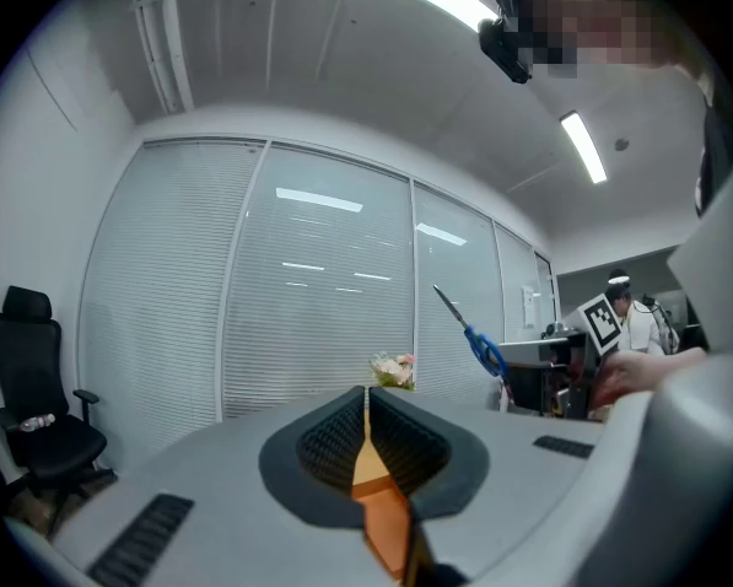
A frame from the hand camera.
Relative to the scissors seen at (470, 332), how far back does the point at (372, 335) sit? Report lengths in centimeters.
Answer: 82.1 centimeters, approximately.
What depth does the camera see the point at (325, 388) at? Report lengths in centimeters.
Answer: Close to 91.3 centimeters.
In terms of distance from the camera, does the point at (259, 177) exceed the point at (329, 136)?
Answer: No
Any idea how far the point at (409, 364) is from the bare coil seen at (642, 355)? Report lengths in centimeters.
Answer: I don't see a bare coil.
